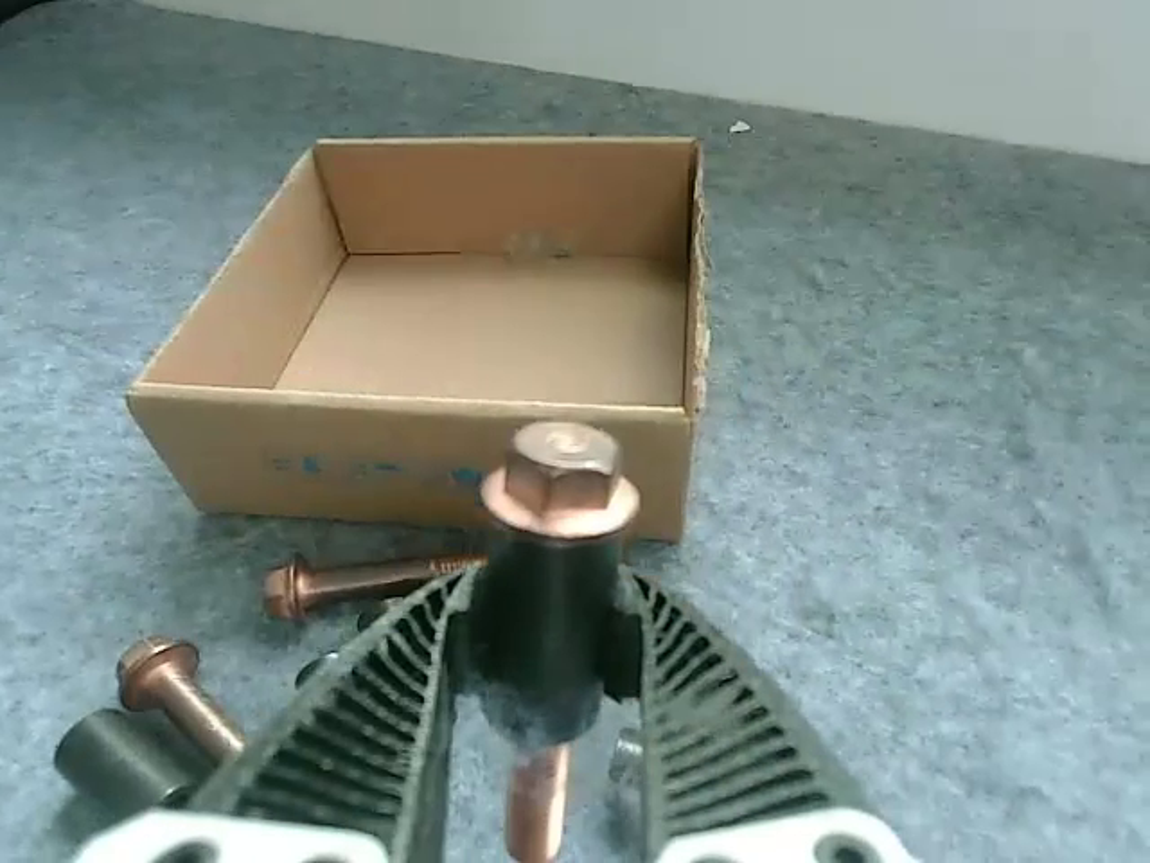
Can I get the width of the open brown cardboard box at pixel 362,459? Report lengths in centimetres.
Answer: 16.0
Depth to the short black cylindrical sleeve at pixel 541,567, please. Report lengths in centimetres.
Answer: 10.3
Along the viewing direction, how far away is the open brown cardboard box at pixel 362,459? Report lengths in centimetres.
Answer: 23.1
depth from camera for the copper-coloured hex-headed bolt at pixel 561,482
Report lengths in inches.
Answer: 4.0
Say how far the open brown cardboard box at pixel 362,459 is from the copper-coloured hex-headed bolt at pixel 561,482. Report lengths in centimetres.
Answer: 14.5
